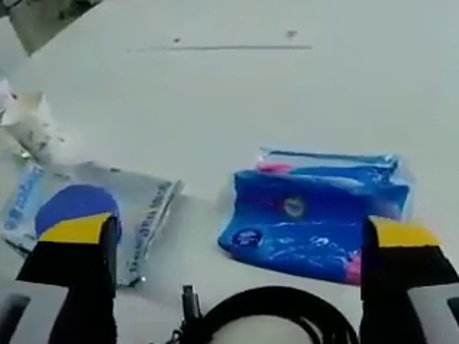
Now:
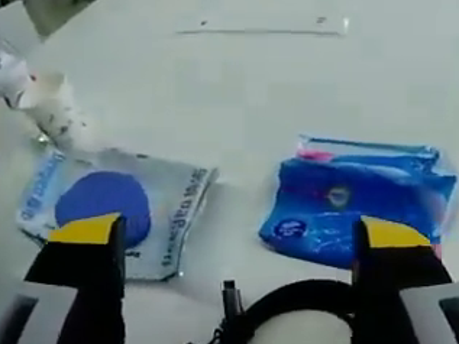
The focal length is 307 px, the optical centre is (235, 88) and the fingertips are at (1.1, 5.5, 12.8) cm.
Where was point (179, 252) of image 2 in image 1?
[143, 259]
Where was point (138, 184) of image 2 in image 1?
[110, 196]
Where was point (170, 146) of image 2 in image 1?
[139, 160]
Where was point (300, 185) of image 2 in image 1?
[256, 196]
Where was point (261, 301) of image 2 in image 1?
[219, 306]
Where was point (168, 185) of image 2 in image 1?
[137, 197]
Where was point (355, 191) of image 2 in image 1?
[309, 202]
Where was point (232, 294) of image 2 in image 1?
[190, 298]
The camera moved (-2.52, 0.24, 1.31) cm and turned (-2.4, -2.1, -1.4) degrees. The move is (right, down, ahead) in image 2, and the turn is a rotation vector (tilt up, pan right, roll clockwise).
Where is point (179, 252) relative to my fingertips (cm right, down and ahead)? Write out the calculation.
Match in image 1: (143, 259)
Lens distortion: too large to triangulate
Estimated depth ≈ 18.5 cm
Right of the camera ≈ -3.8 cm
Down from the camera ≈ 11.2 cm
Offset = (right, down, depth) - fingertips = (-3.8, 11.2, 18.5) - (1.1, 5.5, 12.8) = (-4.9, 5.7, 5.7) cm
Is that point where the fingertips would close? no
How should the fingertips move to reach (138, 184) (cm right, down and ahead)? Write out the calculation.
Match in image 1: (110, 196)
Lens distortion: too large to triangulate
Estimated depth ≈ 25.9 cm
Right of the camera ≈ -8.8 cm
Down from the camera ≈ 8.7 cm
Offset = (right, down, depth) - fingertips = (-8.8, 8.7, 25.9) - (1.1, 5.5, 12.8) = (-9.9, 3.2, 13.1) cm
Is that point where the fingertips would close? no
